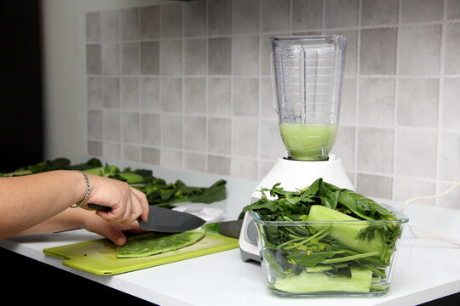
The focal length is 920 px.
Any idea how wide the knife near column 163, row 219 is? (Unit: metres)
Approximately 0.04 m
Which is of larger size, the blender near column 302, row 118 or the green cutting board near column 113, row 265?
The blender
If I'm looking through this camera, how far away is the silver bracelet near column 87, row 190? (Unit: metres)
Approximately 1.53 m
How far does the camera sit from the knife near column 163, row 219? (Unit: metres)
Approximately 1.70 m
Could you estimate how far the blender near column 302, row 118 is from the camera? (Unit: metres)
Approximately 1.72 m
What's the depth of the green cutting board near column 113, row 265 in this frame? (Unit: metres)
Approximately 1.54 m
